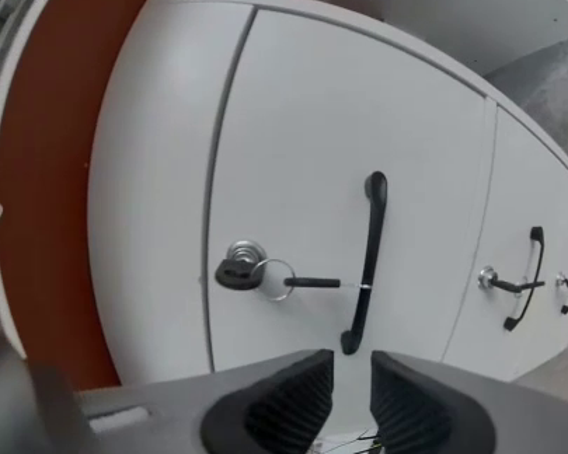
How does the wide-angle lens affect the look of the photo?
It makes straight edges look curved, especially towards the sides.
Guess how far the black handle at <366, 259> is from the lens.
11.5 cm
Now find how far the black handle at <366, 259> is from the spot at <382, 332>.
5.9 cm
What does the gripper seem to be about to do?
Probably open or unlock a cabinet
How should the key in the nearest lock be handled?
Grip its head and turn gently
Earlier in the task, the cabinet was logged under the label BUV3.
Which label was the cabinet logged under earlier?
BUV3
